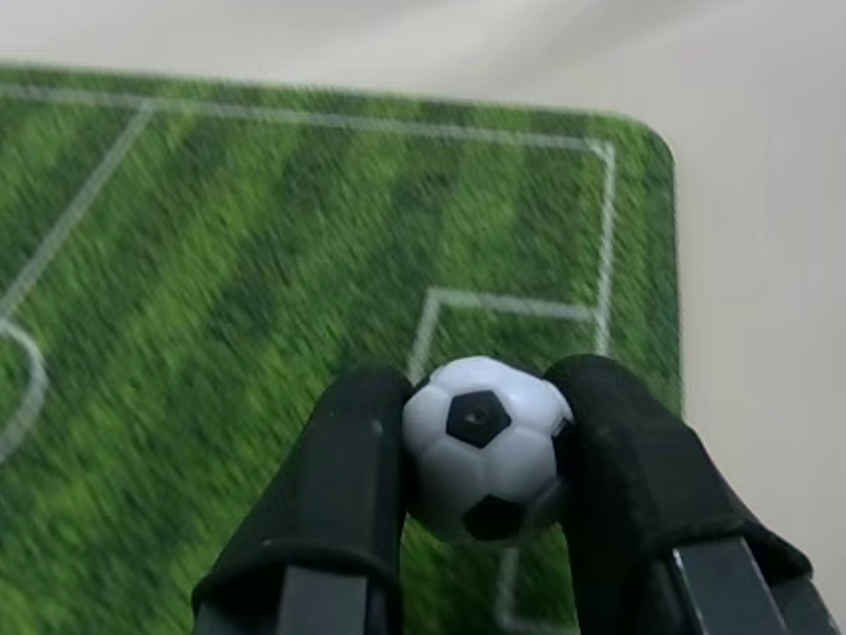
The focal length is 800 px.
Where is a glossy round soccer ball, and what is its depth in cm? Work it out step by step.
Pixel: (487, 425)
Edge pixels: (488, 358), (488, 545)
Apparent span = 545 - 358 = 187 px
Real span ~ 2.1 cm
Distance = focal length * real span / apparent span = 800 * 2.1 / 187 = 9.0 cm
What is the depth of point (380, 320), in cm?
15.1
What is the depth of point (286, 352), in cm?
14.7
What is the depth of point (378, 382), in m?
0.09
